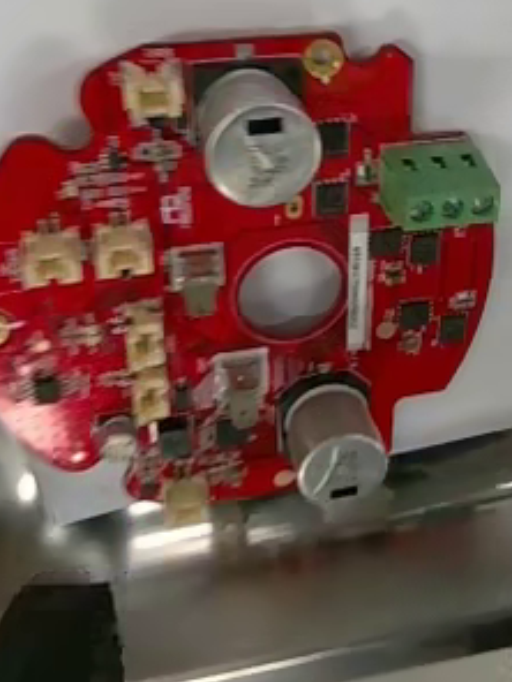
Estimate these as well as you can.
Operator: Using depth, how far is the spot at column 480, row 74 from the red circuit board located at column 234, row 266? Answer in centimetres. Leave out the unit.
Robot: 5.1
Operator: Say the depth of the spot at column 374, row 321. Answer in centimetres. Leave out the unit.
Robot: 16.4
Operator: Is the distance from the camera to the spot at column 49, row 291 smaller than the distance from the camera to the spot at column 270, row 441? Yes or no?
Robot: yes
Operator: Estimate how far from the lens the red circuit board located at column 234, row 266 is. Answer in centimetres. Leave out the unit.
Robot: 15.1
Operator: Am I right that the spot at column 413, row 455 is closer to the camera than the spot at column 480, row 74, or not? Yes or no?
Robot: no
